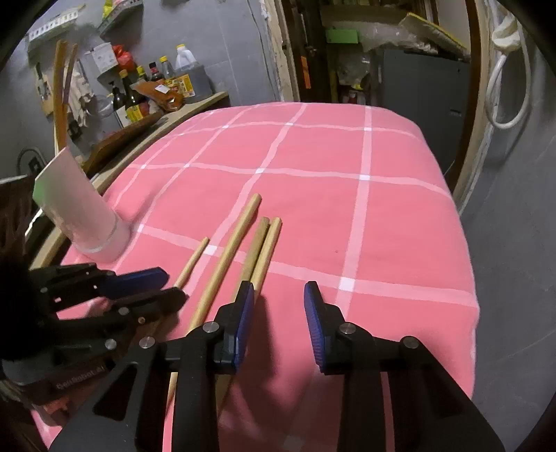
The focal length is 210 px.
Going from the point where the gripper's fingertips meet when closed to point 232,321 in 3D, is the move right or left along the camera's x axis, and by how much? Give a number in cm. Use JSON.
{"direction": "left", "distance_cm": 2.0}

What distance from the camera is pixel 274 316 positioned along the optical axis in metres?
0.124

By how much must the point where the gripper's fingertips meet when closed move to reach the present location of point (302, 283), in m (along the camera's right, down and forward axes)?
(0.016, -0.003, 0.007)

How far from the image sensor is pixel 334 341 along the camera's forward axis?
74 mm

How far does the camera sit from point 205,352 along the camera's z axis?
64mm

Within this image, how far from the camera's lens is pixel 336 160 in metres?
0.207

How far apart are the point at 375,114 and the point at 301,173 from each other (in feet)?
0.634

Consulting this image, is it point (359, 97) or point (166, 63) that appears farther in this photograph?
point (359, 97)

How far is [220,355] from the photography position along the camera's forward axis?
67mm

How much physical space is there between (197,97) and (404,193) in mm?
761

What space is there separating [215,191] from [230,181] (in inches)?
0.76

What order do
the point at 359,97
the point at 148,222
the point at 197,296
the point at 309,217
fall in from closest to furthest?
1. the point at 197,296
2. the point at 309,217
3. the point at 148,222
4. the point at 359,97

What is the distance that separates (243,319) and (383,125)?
0.289 m

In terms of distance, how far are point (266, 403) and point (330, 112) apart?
35.3 centimetres

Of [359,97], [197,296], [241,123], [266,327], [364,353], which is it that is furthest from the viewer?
[359,97]

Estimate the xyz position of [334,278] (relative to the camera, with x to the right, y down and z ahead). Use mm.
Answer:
(39, 30, 135)

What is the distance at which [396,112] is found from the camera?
0.789m

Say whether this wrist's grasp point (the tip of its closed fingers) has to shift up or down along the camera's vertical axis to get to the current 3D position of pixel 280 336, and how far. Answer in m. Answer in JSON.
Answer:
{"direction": "down", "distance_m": 0.025}

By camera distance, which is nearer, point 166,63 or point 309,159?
point 309,159

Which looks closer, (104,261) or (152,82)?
(104,261)

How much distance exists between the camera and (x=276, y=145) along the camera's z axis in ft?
0.812

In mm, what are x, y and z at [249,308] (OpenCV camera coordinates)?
(-13, 37, 100)

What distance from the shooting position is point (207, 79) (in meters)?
0.609

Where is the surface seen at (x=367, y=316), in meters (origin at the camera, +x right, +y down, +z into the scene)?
(0.055, 0.050, 0.113)

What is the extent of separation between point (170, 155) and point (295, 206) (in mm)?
238

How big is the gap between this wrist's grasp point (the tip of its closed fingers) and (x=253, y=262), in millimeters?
31

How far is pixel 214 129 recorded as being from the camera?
1.040 ft
